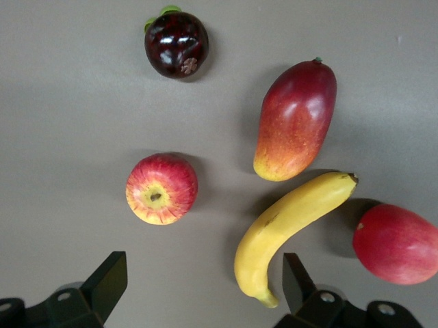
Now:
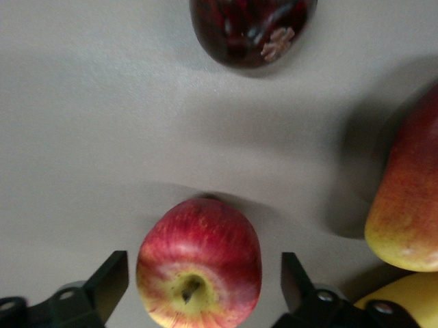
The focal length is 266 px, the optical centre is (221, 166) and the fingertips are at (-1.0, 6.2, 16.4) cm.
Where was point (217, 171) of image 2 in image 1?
[171, 139]
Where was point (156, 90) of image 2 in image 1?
[132, 93]
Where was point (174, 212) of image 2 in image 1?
[145, 157]
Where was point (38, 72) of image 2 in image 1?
[60, 86]
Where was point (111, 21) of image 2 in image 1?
[104, 54]
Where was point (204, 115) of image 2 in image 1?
[162, 106]
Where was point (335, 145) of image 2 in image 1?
[236, 119]
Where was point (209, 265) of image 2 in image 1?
[162, 178]
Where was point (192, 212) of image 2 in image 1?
[154, 156]
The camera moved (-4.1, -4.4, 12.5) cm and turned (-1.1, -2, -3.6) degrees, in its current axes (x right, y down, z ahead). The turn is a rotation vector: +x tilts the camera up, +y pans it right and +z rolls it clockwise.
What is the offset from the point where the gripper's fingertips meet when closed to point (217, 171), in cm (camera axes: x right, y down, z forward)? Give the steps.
Match in image 1: (171, 139)
Lens distortion: small
Without the rotation = (171, 139) rotated by (1.1, 2, 3.6) degrees = (182, 131)
Shift in y = 131 - 171 = -40 px
Pixels from centre = 131 - 166 = -35 px
Depth = (focal length * move down - pixels from centre * move ahead) / shift = (266 * (-4.4) - (-35) * 12.5) / (-40) = (-1170.4 - (-437.5)) / (-40) = -732.9 / (-40) = 18.3 cm
Right of the camera = (x - centre x) * depth / focal length = (217 - 221) * 18.3 / 266 = -0.3 cm
Down from the camera = (y - centre y) * depth / focal length = (171 - 166) * 18.3 / 266 = 0.3 cm
From the fingertips = (right, down, depth) - fingertips = (-0.3, 0.3, 18.3) - (-1.0, 6.2, 16.4) = (0.7, -5.9, 1.9) cm
Between the fingers? no
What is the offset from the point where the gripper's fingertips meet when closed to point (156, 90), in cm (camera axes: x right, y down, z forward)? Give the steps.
Match in image 1: (132, 93)
Lens distortion: small
Without the rotation = (132, 93) rotated by (1.1, 2, 3.6) degrees = (147, 83)
Shift in x = 147 - 156 = -9 px, too small to triangulate
Depth by eye ≈ 17.5 cm
Right of the camera = (x - centre x) * depth / focal length = (156 - 221) * 17.5 / 266 = -4.3 cm
Down from the camera = (y - centre y) * depth / focal length = (90 - 166) * 17.5 / 266 = -5.0 cm
From the fingertips = (right, down, depth) - fingertips = (-4.3, -5.0, 17.5) - (-1.0, 6.2, 16.4) = (-3.3, -11.2, 1.1) cm
Between the fingers? no
